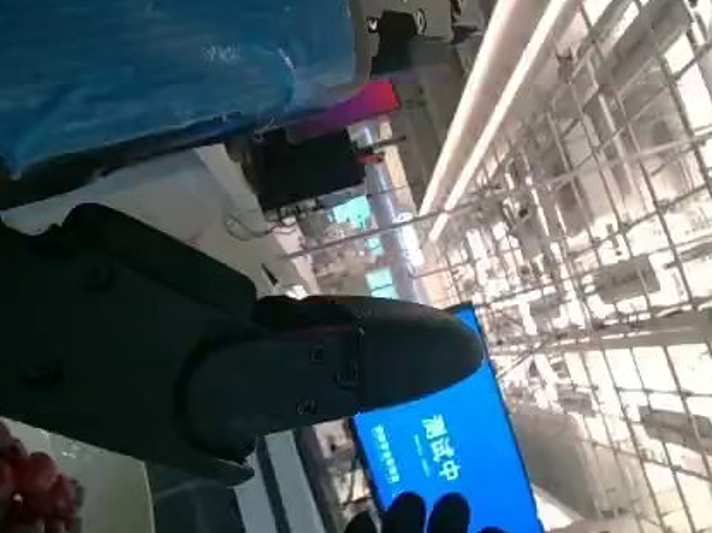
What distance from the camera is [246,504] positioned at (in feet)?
4.384

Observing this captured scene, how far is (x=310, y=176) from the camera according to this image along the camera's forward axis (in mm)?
2117

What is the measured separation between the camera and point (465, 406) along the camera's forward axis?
1.488 m

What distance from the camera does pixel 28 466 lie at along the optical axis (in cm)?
31.6

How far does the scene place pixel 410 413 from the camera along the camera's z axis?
148.0cm

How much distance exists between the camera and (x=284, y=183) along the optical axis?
6.900 ft

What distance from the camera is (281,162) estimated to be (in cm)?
210.9

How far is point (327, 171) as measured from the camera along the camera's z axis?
2.126 m

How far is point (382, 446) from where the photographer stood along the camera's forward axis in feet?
4.815
